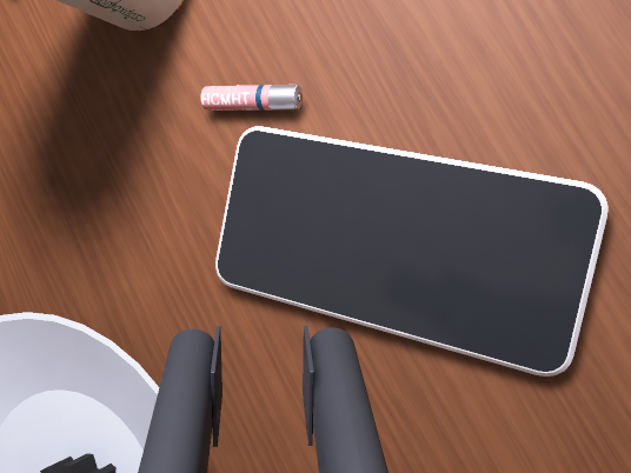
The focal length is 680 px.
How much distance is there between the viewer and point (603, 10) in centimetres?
24.4

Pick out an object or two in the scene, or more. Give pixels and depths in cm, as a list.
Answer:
- battery (252, 98): 28.1 cm
- phone (414, 245): 26.1 cm

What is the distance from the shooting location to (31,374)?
330 mm

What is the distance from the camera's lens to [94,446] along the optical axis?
12.68 inches

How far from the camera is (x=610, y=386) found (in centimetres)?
24.7

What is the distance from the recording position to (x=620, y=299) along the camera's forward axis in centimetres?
24.5

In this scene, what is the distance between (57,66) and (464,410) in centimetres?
24.9

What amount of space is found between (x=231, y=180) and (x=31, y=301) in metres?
0.134

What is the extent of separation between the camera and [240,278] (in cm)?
28.7

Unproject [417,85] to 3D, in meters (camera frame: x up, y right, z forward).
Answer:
(0.059, 0.040, 0.267)

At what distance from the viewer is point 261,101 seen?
0.280 metres

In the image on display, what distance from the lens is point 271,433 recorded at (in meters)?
0.293

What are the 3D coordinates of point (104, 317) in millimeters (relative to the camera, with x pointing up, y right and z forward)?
(-39, -103, 323)
